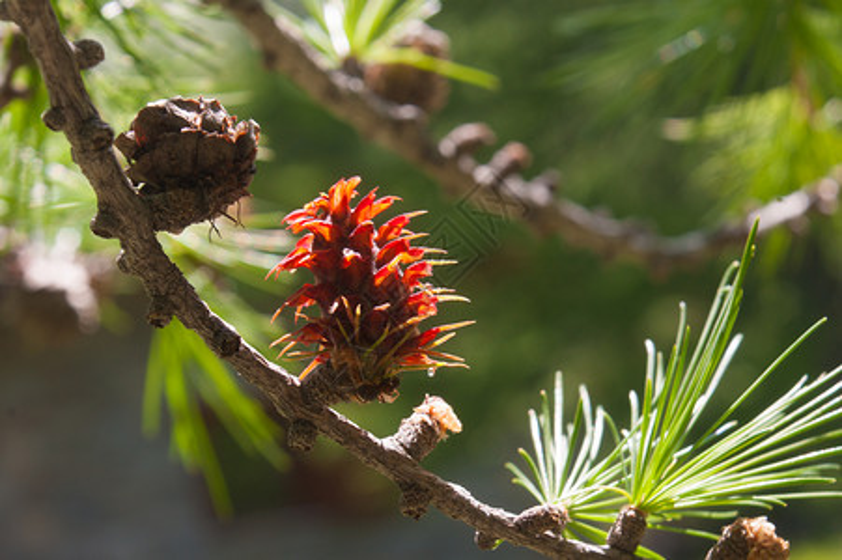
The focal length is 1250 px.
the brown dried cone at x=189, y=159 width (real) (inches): 0.6
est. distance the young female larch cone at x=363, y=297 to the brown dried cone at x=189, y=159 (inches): 0.9
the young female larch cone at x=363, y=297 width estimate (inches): 0.8
